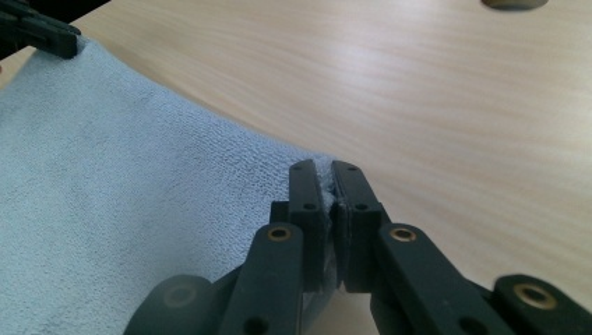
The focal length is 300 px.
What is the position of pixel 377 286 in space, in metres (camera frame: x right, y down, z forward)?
(0.021, 0.030, 0.077)

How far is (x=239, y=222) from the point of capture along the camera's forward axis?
170 mm

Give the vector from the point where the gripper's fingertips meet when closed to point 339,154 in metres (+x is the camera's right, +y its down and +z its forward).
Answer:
(0.021, -0.015, 0.088)

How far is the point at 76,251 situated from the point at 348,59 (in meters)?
0.24

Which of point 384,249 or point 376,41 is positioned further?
point 376,41

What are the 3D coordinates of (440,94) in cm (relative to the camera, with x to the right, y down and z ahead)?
(10.2, -5.1, 21.2)

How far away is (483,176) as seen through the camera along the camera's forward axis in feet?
0.55

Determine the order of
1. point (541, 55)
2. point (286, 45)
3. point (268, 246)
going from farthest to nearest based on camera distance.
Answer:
point (286, 45) > point (541, 55) > point (268, 246)

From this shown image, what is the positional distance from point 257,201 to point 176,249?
0.178ft

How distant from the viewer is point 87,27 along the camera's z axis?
1.476 ft

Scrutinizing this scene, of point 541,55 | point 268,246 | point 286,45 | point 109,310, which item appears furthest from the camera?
point 286,45

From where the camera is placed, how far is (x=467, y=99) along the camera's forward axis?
0.668 ft

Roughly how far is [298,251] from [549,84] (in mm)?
223

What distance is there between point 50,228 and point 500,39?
1.154 feet

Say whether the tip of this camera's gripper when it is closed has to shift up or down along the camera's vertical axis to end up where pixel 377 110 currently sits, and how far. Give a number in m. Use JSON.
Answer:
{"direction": "up", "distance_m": 0.046}

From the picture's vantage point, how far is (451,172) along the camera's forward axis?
17.4cm

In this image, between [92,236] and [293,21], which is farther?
[293,21]

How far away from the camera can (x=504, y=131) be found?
18.2 cm

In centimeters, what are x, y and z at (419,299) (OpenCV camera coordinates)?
(2.1, 2.2, 5.1)

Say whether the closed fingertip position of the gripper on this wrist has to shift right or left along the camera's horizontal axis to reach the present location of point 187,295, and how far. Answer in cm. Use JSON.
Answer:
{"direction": "left", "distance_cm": 2.8}

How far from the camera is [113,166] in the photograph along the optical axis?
0.22 metres

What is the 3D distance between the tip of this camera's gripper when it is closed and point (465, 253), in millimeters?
89

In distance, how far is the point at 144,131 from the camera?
22.6cm

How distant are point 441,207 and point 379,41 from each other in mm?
168

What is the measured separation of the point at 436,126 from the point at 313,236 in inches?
6.03

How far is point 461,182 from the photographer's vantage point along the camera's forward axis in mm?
169
